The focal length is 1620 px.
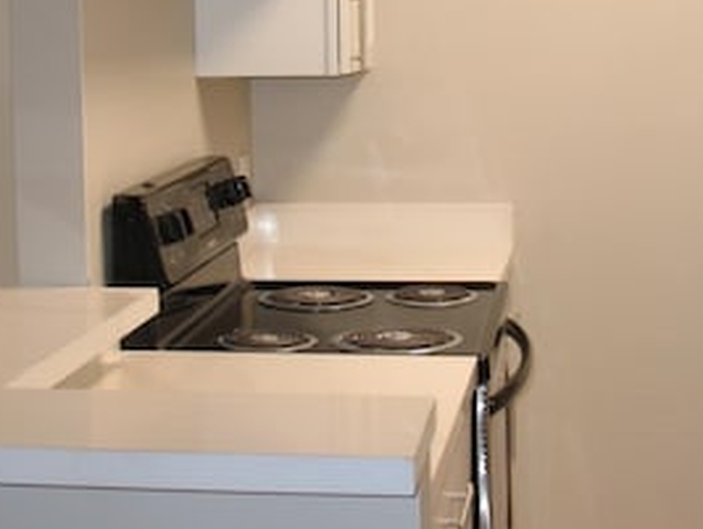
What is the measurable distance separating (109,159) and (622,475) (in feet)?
5.75

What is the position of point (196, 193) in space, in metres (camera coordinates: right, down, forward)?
(-0.31, -0.14, 3.19)

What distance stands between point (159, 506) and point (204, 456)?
0.28ft

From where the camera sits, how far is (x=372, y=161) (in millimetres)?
3978

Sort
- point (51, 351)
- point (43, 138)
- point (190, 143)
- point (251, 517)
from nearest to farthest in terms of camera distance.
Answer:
point (251, 517)
point (51, 351)
point (43, 138)
point (190, 143)

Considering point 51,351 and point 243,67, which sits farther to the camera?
point 243,67

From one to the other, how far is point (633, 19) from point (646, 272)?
61 centimetres

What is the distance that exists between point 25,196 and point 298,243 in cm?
134

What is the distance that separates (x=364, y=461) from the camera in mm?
1670

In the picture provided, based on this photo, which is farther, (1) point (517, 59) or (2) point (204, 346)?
(1) point (517, 59)

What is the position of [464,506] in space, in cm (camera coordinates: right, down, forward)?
(17, 37, 252)

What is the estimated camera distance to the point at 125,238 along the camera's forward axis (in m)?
2.82

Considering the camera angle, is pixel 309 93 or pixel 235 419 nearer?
pixel 235 419

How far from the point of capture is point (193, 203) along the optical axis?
314 centimetres

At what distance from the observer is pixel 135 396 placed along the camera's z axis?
1.94 meters

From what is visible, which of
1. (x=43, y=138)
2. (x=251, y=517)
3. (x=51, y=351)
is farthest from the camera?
(x=43, y=138)

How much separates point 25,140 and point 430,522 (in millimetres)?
1149

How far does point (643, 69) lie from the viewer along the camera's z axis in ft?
12.6

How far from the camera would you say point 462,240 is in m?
3.93

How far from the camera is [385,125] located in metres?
3.96

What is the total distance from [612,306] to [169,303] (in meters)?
1.43

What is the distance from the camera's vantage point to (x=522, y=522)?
406cm

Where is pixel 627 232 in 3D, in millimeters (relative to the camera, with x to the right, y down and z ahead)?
(668, -77, 3914)
